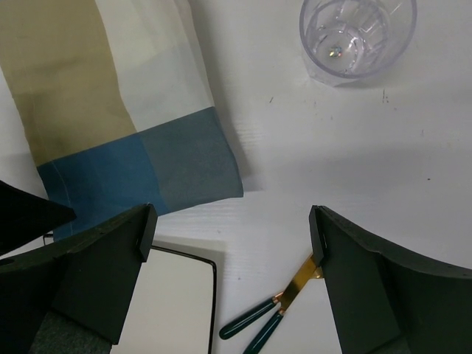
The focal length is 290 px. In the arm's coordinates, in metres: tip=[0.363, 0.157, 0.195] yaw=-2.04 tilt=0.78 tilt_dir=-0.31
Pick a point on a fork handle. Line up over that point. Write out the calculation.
Fork handle: at (256, 313)
Where the gripper would land: (262, 175)
Error right in the image ≈ -0.007 m
Error up in the image ≈ -0.164 m
Image right, in the arm's axes = (cos(yaw), sin(yaw)) = (cos(-2.04), sin(-2.04)) = (-0.452, -0.892)
Image up, in the arm's axes = (-sin(yaw), cos(yaw)) = (0.892, -0.452)
Move = error right * image right + error up * image up = -0.007 * (-0.452, -0.892) + (-0.164) * (0.892, -0.452) = (-0.143, 0.080) m
Target = tip + move = (0.363, 0.157) + (-0.143, 0.080) = (0.220, 0.237) m
Length of the move = sqrt((-0.143)^2 + 0.080^2) = 0.164 m
Lined up before the move (within 0.02 m)? 0.164 >= 0.02, so no
